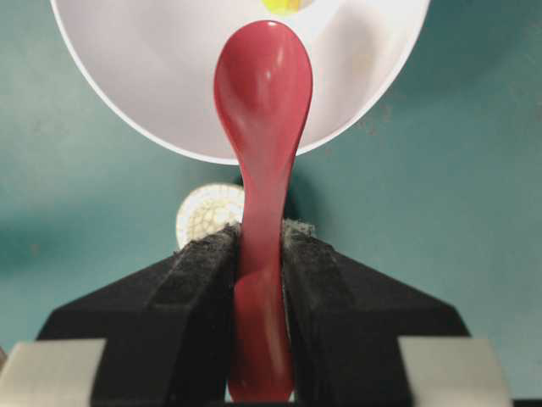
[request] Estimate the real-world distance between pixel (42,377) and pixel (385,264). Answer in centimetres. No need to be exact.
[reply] About 25 centimetres
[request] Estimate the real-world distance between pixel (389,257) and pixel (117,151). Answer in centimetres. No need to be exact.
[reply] About 17 centimetres
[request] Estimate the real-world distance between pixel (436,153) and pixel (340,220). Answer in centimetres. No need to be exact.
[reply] About 6 centimetres
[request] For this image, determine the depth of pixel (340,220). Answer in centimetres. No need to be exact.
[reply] About 30 centimetres
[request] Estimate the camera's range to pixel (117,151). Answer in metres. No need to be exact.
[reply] About 0.32 metres
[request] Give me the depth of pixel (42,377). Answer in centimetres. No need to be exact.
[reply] About 7 centimetres
